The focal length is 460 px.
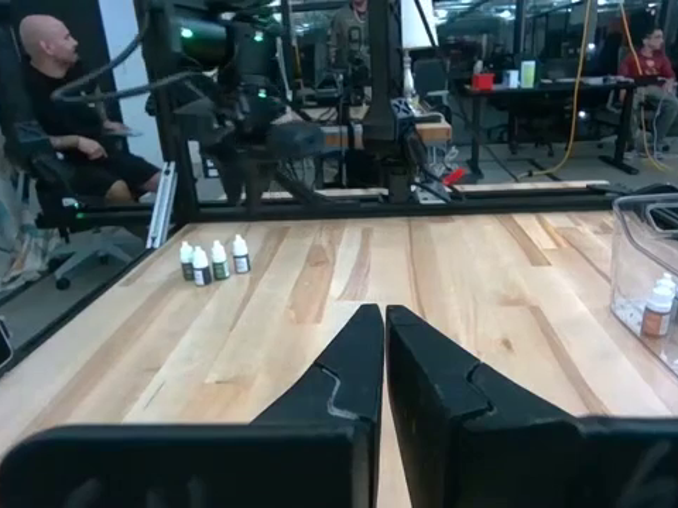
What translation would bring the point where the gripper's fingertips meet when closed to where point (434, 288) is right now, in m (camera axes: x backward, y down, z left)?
(-0.405, 0.019, -0.092)

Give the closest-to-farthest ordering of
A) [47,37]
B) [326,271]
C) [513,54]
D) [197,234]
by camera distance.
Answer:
[326,271] < [197,234] < [47,37] < [513,54]

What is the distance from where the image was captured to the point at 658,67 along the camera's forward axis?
3.274m

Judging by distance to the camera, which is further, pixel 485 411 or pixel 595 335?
pixel 595 335

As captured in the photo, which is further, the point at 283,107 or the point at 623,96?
the point at 623,96

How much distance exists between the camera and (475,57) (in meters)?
3.313

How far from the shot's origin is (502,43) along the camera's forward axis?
327.1 centimetres

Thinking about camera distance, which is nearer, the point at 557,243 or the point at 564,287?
the point at 564,287

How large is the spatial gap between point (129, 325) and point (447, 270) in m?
0.356

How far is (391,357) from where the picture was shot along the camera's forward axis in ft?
0.306

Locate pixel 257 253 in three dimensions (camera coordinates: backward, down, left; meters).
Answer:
(-0.646, -0.001, 0.111)

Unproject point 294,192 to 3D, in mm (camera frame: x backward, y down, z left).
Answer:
(-778, -102, 73)

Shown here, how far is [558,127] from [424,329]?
386.4 centimetres

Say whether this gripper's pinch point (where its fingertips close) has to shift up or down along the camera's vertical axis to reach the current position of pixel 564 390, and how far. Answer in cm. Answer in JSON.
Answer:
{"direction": "down", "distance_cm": 8.4}

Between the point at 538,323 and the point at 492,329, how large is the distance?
0.149 feet

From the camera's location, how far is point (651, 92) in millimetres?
3351

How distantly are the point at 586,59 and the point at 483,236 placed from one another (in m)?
3.374

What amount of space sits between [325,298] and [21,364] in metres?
0.293

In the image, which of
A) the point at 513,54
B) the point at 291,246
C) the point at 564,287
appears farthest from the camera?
the point at 513,54

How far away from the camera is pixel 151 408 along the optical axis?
14.15 inches

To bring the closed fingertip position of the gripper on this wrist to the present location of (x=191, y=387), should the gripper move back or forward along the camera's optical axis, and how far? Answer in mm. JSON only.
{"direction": "forward", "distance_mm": 274}

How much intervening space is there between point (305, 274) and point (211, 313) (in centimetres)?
12.8

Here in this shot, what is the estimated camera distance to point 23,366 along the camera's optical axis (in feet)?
1.400

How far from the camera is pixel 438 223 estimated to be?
0.712 m

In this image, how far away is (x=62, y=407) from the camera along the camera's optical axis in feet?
1.209

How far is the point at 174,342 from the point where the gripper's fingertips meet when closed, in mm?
385

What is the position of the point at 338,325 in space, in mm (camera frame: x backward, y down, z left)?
(-456, 69, 1)
